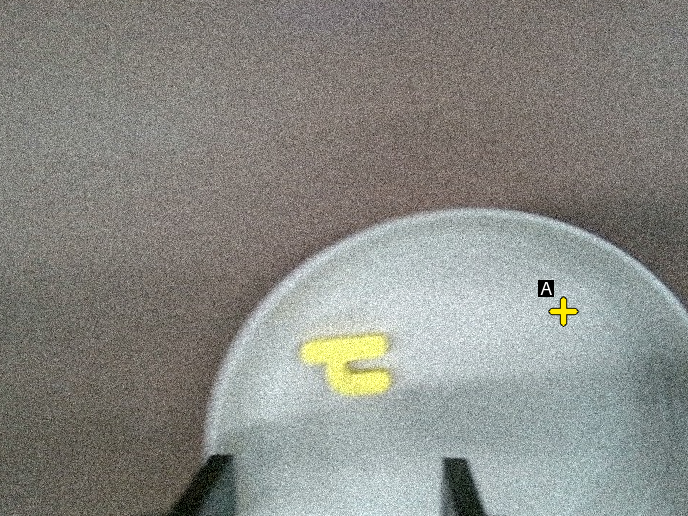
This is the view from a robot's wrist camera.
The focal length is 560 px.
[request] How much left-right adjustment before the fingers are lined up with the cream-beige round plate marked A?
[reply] 8.3 cm right
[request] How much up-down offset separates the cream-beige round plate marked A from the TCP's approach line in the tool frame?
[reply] 4.2 cm up
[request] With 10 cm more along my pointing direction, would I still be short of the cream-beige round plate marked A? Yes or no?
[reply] no
